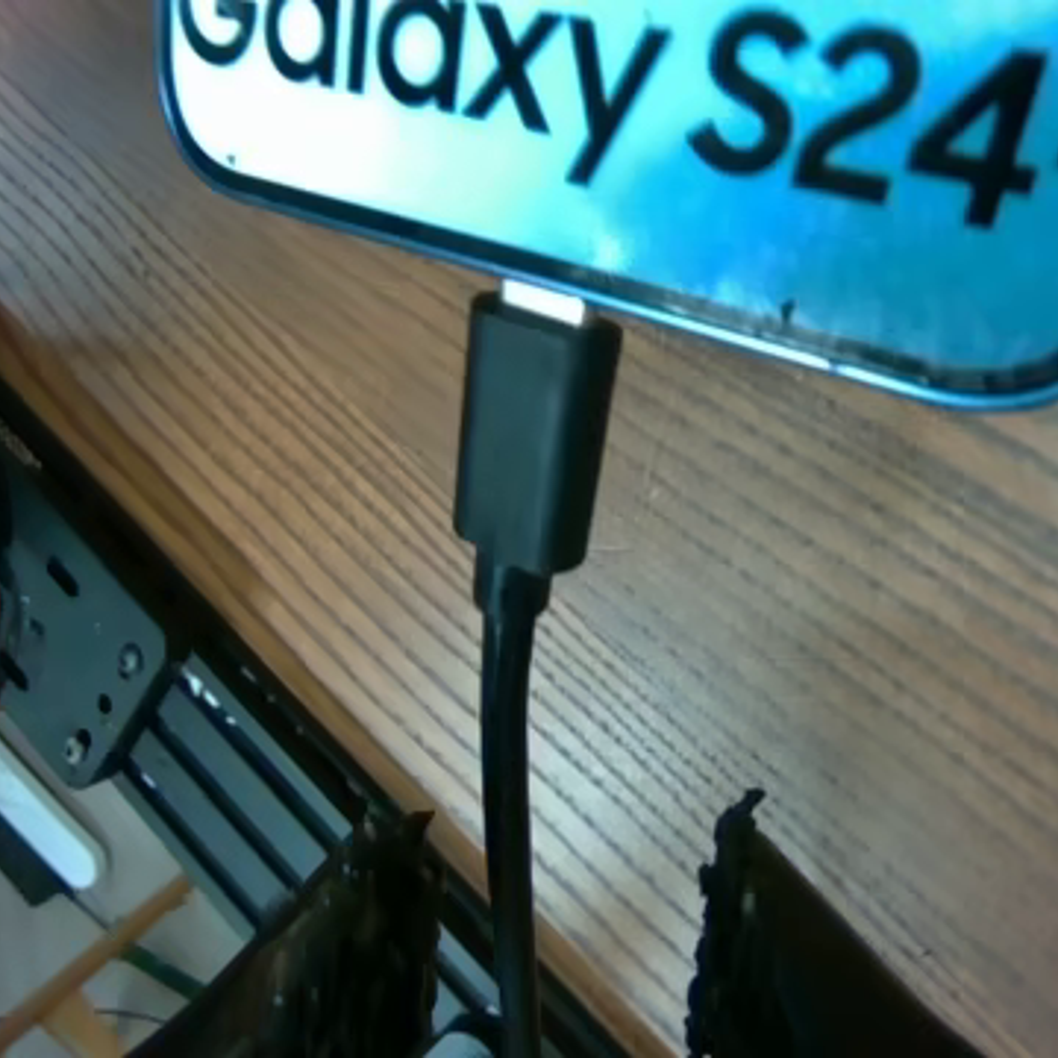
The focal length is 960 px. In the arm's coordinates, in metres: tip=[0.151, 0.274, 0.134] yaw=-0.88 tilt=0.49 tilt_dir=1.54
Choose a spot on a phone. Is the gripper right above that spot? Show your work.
Phone: at (877, 186)
Where the gripper would land: (807, 612)
Gap right in the picture ≈ 0.029 m
Gap up in the picture ≈ 0.058 m
Picture right, in the arm's axes = (cos(yaw), sin(yaw)) = (cos(-0.88), sin(-0.88)) = (0.637, -0.771)
Picture up, in the arm's axes = (-sin(yaw), cos(yaw)) = (0.771, 0.637)
Move = gap right * picture right + gap up * picture up = 0.029 * (0.637, -0.771) + 0.058 * (0.771, 0.637) = (0.063, 0.015) m
New position = tip + move = (0.151, 0.274) + (0.063, 0.015) = (0.214, 0.289) m
Length of the move = sqrt(0.063^2 + 0.015^2) = 0.065 m
Lined up (within 0.02 m)? 0.065 >= 0.02, so no
